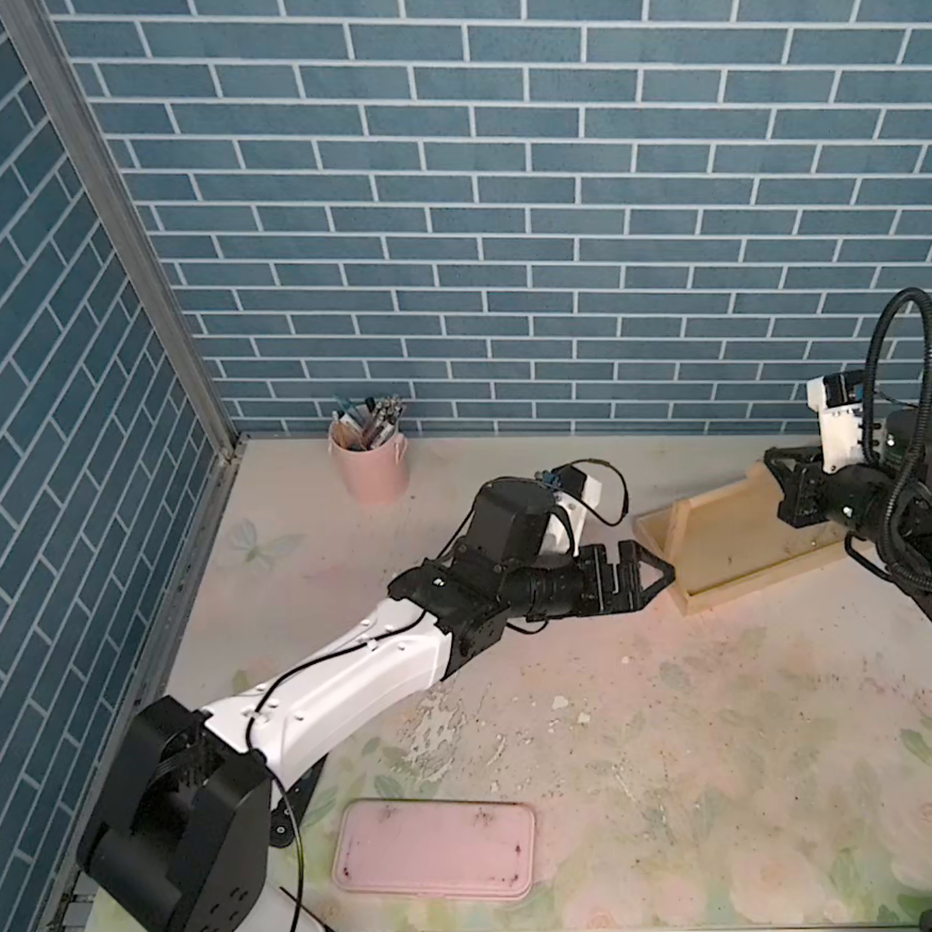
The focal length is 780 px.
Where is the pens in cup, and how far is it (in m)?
(354, 428), 1.102 m
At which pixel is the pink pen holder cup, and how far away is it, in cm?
(377, 476), 111.3 cm
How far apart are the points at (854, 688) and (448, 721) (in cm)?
49.9
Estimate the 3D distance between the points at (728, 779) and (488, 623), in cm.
42.5
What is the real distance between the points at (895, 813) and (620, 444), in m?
0.641
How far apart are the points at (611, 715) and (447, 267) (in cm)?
61.5
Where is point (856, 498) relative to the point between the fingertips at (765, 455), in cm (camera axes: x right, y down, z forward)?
5.1, 4.7, -12.5
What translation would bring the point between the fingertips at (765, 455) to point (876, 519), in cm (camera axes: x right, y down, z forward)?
6.1, 6.5, -14.4
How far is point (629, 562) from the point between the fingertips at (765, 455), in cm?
22.0
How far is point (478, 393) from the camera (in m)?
1.207
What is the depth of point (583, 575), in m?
0.731
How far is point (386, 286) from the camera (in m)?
1.066
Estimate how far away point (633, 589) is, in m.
0.709
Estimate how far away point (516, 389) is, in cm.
120.5
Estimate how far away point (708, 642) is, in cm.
100.6
